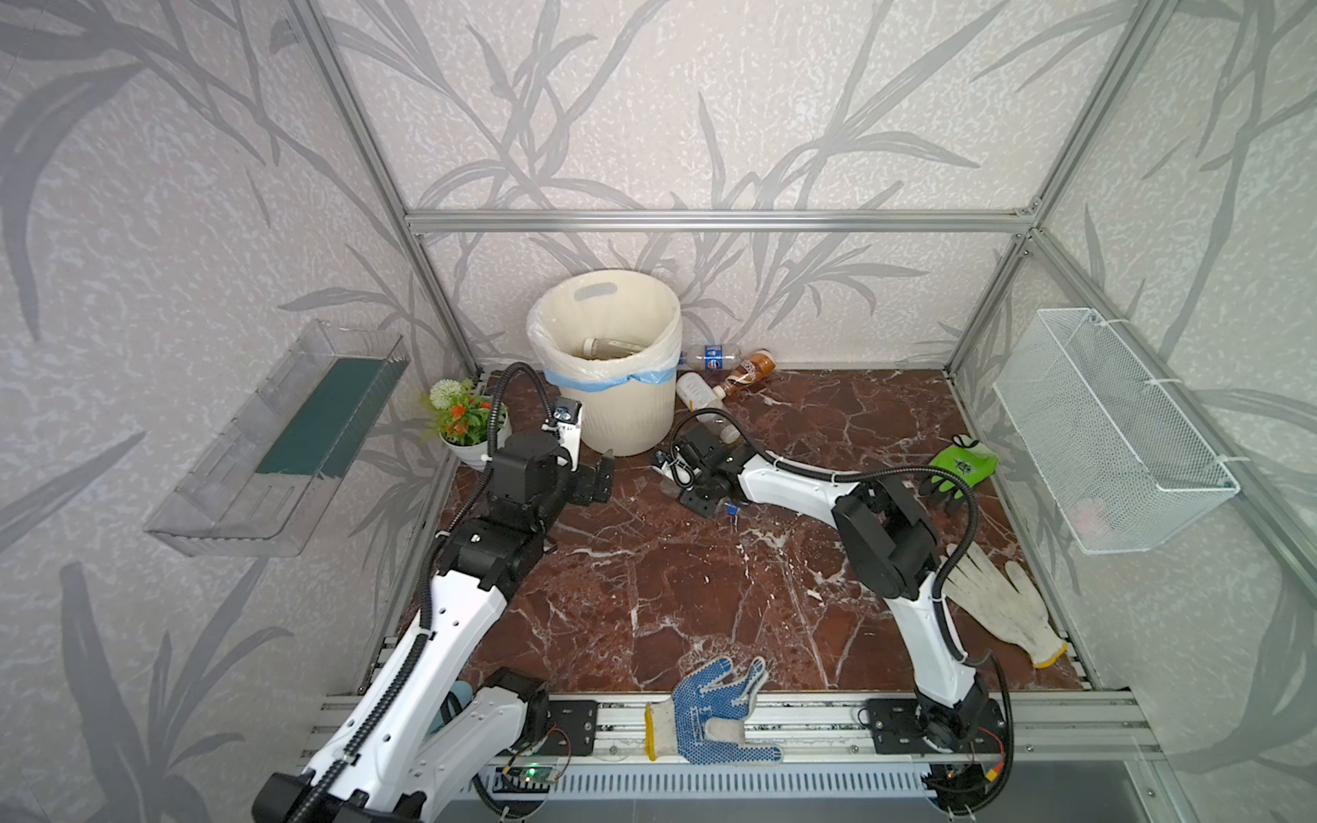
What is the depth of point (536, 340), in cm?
87.2
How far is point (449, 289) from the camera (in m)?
1.099
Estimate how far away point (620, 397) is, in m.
0.885
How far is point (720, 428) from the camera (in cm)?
107.4
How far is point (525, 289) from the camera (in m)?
1.110
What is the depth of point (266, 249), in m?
0.684
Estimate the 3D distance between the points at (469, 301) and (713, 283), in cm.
54.5
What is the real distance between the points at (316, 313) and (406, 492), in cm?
39.2
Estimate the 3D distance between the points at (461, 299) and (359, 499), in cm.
48.0
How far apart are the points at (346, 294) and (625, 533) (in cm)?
63.1
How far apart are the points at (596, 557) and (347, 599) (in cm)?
40.5
